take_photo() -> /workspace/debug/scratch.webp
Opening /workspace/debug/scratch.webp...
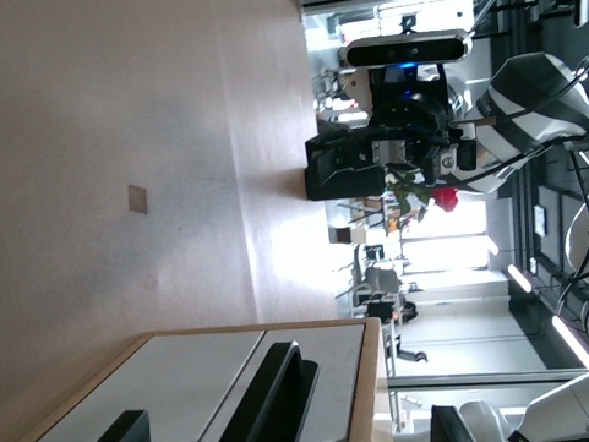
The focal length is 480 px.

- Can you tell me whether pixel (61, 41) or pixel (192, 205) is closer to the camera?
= pixel (61, 41)
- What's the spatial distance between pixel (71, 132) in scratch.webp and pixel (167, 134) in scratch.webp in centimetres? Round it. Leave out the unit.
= 15
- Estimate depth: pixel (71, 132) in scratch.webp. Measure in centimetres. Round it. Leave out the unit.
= 36
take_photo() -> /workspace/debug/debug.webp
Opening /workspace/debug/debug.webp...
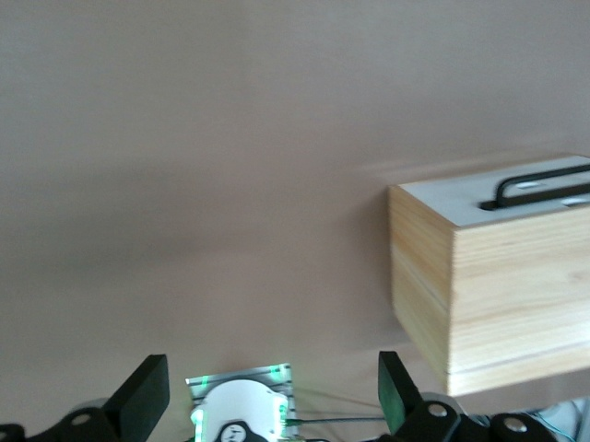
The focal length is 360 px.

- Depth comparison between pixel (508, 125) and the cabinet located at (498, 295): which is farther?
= pixel (508, 125)
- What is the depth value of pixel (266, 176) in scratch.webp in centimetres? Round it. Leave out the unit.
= 86
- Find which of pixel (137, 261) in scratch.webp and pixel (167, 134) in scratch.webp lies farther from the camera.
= pixel (167, 134) in scratch.webp
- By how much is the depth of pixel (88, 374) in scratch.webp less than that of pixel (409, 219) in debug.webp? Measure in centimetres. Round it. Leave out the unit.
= 19
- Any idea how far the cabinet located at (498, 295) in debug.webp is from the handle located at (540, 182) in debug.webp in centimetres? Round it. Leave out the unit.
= 18
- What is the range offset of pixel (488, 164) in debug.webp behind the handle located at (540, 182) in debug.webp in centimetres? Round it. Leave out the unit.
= 10
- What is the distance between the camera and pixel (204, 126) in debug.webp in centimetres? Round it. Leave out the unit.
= 51
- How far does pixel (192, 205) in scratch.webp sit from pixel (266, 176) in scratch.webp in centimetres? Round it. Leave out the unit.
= 32
